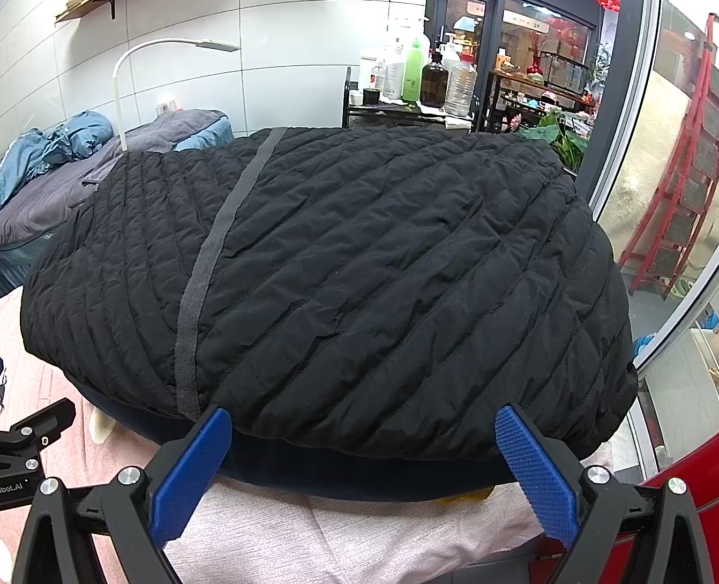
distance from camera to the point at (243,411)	15.5 cm
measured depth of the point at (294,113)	126.6 cm
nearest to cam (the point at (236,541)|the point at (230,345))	the point at (230,345)
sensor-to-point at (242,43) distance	102.1 cm
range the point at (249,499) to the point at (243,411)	16.4 cm
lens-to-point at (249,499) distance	24.7 cm
